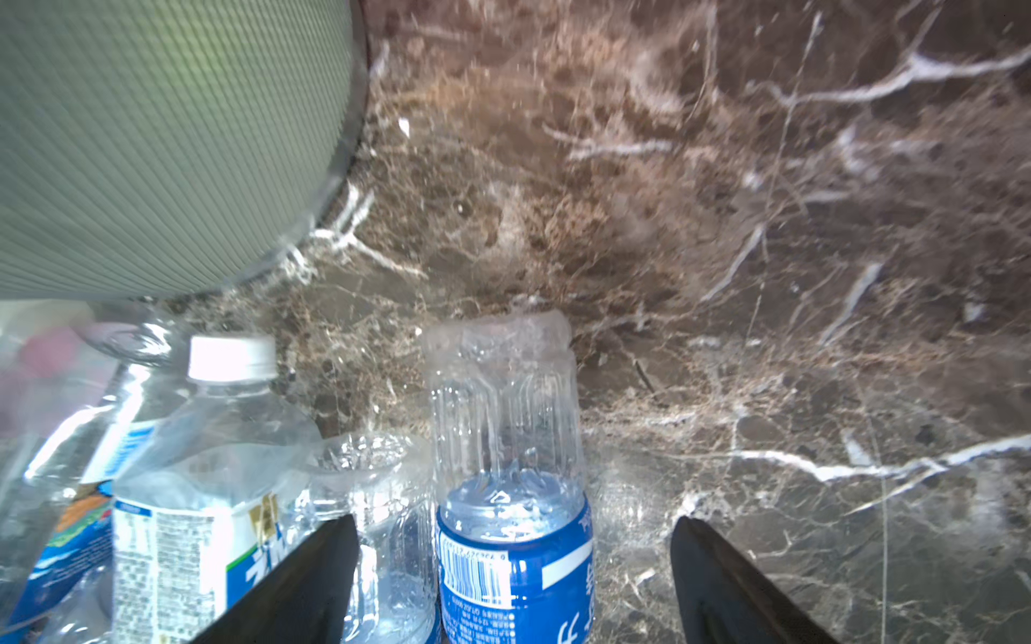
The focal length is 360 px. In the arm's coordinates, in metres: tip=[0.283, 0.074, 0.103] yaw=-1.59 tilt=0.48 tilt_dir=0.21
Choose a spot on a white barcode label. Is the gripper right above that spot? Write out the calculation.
White barcode label: pixel (478, 571)
Going straight down, the gripper lands at: (528, 438)
Offset right in the image: about -0.013 m
Offset up in the image: about -0.027 m
Image right, in the arm's axes = (cos(yaw), sin(yaw)) = (cos(-1.59), sin(-1.59)) = (-0.019, -1.000)
Image up, in the arm's axes = (-sin(yaw), cos(yaw)) = (1.000, -0.019)
Move = offset right * image right + offset up * image up = -0.013 * (-0.019, -1.000) + (-0.027) * (1.000, -0.019) = (-0.027, 0.014) m
Goal = tip + move = (0.283, 0.074) + (-0.027, 0.014) = (0.256, 0.088) m
Length of the move = sqrt((-0.027)^2 + 0.014^2) = 0.030 m
Lined up (within 0.02 m)? 0.030 >= 0.02, so no
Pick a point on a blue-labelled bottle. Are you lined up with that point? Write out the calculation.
Blue-labelled bottle: pixel (513, 513)
Going straight down, the gripper lands at: (528, 438)
Offset right in the image: about -0.002 m
Offset up in the image: about -0.010 m
Image right, in the arm's axes = (cos(yaw), sin(yaw)) = (cos(-1.59), sin(-1.59)) = (-0.019, -1.000)
Image up, in the arm's axes = (-sin(yaw), cos(yaw)) = (1.000, -0.019)
Move = offset right * image right + offset up * image up = -0.002 * (-0.019, -1.000) + (-0.010) * (1.000, -0.019) = (-0.010, 0.002) m
Goal = tip + move = (0.283, 0.074) + (-0.010, 0.002) = (0.273, 0.076) m
Length of the move = sqrt((-0.010)^2 + 0.002^2) = 0.010 m
Lined up (within 0.02 m)? 0.010 < 0.02, so yes
